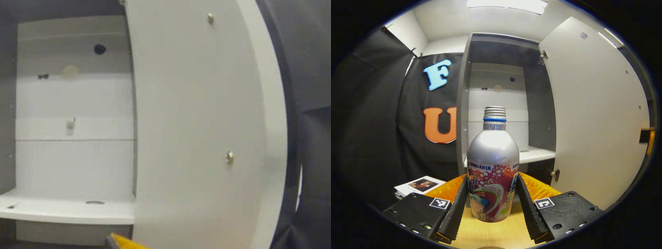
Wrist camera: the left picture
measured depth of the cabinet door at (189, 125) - 22.7 centimeters
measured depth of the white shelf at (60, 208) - 45.7 centimeters
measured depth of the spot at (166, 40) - 27.2 centimeters
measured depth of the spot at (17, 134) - 61.8 centimeters
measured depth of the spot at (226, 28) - 14.7 centimeters
